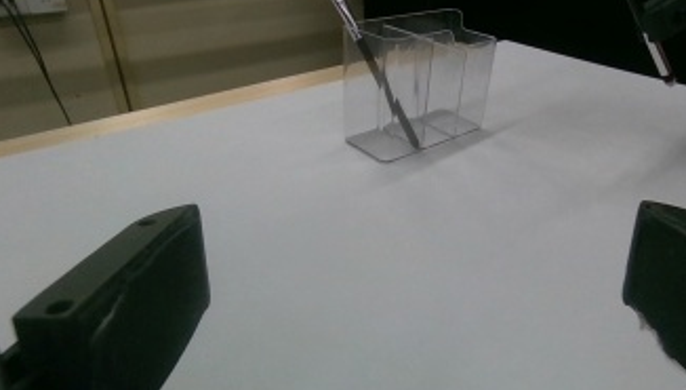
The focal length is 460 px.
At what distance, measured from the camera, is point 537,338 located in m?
0.222

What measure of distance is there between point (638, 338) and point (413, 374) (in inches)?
4.66

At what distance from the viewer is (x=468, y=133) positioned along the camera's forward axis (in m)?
0.423

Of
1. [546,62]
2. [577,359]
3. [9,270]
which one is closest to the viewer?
[577,359]

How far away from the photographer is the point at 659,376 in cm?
20.2

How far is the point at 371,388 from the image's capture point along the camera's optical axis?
0.201m

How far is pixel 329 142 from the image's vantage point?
1.339 ft

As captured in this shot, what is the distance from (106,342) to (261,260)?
8.42 inches

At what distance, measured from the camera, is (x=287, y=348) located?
22.1 centimetres

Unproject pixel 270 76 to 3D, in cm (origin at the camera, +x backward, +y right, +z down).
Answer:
(-172.3, -26.8, -44.1)

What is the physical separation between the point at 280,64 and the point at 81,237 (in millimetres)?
1526

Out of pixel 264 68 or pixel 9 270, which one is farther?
pixel 264 68

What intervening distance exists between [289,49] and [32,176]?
1.463 m

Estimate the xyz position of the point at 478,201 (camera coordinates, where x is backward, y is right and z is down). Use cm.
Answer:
(-32.7, 9.9, 0.5)

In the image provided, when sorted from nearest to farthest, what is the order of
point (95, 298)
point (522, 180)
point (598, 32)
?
point (95, 298)
point (522, 180)
point (598, 32)

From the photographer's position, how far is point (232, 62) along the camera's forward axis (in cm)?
160.9

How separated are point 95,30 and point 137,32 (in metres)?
0.114

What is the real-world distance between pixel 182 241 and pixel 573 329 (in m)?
0.214

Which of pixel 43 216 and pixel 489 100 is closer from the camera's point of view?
pixel 43 216

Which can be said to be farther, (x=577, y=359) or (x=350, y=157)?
(x=350, y=157)

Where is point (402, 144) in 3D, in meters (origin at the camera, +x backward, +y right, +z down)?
(-0.376, 0.050, -0.042)

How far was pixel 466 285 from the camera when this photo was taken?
0.834ft

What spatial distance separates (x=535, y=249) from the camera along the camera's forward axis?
11.06 inches
